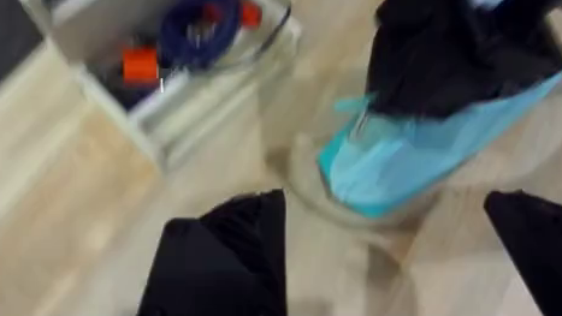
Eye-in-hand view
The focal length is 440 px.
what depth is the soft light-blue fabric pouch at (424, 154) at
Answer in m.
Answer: 0.357 m
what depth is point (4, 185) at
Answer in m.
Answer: 0.395 m
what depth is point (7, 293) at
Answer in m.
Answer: 0.363 m
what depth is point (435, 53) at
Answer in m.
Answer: 0.250 m
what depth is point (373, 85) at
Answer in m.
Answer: 0.318 m
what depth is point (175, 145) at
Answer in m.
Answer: 0.408 m
